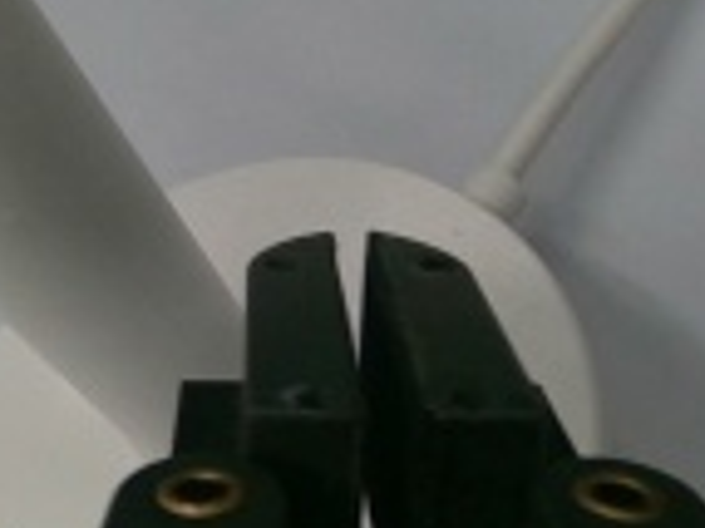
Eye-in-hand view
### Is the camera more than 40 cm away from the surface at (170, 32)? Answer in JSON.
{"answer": false}

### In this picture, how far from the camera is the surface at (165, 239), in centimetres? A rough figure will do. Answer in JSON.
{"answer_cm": 11}

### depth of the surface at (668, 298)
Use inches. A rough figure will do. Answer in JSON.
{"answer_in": 7}

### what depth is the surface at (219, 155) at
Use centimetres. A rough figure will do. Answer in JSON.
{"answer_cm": 22}

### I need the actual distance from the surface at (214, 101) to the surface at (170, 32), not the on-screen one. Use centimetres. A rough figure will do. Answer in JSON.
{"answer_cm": 3}

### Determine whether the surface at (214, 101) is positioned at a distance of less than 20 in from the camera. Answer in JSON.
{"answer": true}

